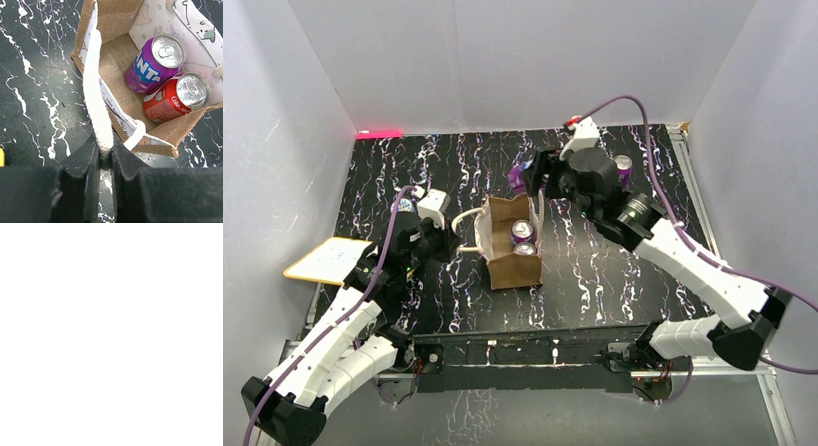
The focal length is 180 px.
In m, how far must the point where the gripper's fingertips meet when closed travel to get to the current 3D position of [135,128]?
0.05

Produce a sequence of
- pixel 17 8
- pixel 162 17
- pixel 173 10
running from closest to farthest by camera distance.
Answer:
1. pixel 173 10
2. pixel 162 17
3. pixel 17 8

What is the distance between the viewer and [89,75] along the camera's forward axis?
11.0 centimetres

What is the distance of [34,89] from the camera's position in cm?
31.8

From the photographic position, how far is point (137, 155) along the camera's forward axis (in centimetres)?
33.4

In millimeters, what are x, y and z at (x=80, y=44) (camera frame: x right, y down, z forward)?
(-51, -108, 293)

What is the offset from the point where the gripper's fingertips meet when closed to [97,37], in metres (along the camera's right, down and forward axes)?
(-0.006, -0.077, -0.010)

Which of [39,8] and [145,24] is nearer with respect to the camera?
[145,24]

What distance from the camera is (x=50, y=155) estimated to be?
30.4 centimetres

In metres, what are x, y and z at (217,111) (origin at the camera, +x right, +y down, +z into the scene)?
(0.229, 0.001, 0.394)

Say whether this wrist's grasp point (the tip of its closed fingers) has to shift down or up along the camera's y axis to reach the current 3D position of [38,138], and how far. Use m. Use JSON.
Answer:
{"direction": "down", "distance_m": 0.026}

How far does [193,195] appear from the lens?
0.03 metres

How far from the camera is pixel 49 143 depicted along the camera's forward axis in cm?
30.7

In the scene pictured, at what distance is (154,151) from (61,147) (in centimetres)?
16.1

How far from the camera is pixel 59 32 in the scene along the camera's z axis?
1.144 feet

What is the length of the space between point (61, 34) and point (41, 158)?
23.3 centimetres

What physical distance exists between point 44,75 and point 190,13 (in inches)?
9.75

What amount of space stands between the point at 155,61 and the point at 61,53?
0.18 metres

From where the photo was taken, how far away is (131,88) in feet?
1.14

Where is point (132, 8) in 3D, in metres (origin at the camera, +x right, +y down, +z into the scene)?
(0.033, -0.159, 0.283)

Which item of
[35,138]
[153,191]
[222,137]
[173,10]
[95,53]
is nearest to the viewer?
[153,191]

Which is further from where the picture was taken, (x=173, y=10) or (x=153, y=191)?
(x=173, y=10)

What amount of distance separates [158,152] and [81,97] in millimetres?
175

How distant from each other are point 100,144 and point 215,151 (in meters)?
0.35

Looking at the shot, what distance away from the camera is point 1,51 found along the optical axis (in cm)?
31.7

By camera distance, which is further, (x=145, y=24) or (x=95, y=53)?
(x=145, y=24)

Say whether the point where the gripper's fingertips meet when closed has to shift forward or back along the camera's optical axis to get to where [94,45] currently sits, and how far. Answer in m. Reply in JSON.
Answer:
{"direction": "back", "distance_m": 0.018}
